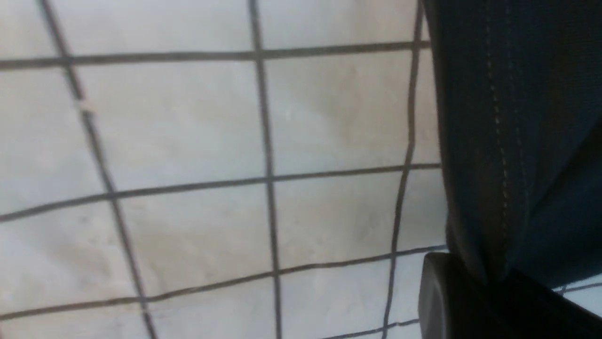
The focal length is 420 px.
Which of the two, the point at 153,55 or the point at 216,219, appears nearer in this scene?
the point at 153,55

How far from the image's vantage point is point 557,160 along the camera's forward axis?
4.88 inches

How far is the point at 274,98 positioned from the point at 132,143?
43mm

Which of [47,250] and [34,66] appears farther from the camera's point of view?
[47,250]

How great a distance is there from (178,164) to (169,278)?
0.044 m

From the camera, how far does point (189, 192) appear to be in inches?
5.31

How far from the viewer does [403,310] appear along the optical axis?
0.188 meters

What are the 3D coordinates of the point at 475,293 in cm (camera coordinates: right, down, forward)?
(3.9, 2.7, 9.6)

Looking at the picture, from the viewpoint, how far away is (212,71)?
0.393 ft

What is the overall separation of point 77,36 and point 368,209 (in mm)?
106

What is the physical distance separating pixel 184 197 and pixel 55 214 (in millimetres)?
38

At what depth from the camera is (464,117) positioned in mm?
110

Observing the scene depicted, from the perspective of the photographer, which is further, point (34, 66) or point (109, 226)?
point (109, 226)

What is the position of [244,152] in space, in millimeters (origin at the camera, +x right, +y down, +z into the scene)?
(-18, -7, 134)

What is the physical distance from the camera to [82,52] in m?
0.109

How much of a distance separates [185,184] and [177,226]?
0.016 metres

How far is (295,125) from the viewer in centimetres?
13.4

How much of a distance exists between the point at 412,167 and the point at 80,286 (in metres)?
0.120

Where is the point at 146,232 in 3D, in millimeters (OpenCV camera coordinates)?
(-51, 19, 138)

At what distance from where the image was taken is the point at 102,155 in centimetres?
12.3

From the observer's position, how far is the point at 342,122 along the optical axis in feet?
0.448
